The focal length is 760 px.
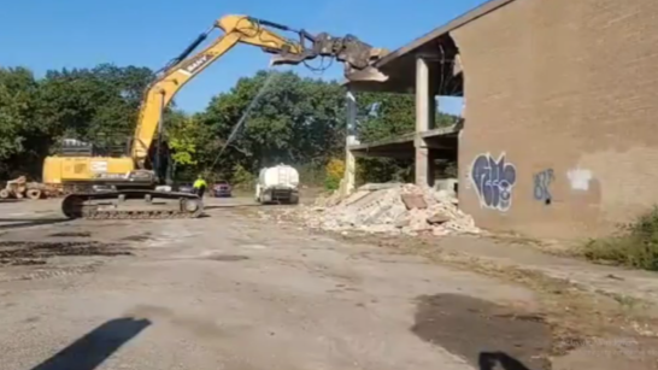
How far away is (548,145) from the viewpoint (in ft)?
65.3

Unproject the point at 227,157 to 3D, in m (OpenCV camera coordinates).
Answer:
(-10.28, -2.80, 76.53)

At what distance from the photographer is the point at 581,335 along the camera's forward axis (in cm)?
777

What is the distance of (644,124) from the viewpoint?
1633 centimetres

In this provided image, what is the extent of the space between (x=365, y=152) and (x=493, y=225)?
16.5 m

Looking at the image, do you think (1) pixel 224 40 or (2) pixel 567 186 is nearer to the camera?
(2) pixel 567 186

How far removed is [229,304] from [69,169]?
73.1 feet

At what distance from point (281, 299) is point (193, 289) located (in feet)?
4.58

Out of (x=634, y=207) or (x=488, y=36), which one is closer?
(x=634, y=207)

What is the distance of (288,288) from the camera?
10665 millimetres

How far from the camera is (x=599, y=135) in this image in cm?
1787

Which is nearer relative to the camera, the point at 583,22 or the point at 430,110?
the point at 583,22

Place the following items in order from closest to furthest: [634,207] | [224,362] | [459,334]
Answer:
[224,362], [459,334], [634,207]

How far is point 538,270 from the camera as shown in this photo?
529 inches

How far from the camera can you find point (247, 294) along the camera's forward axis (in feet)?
33.0

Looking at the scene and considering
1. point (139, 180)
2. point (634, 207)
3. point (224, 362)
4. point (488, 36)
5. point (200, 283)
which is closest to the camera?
point (224, 362)

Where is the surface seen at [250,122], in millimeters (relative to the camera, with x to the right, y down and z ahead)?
(-7978, -6331, 76626)

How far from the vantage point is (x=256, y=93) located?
7575 centimetres

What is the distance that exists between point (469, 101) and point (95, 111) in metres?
61.8

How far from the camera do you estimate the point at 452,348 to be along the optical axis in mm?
7147

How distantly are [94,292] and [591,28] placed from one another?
1348 cm

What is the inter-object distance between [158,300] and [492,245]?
11.0m

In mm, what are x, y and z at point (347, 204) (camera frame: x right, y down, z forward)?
(687, 712, 28132)
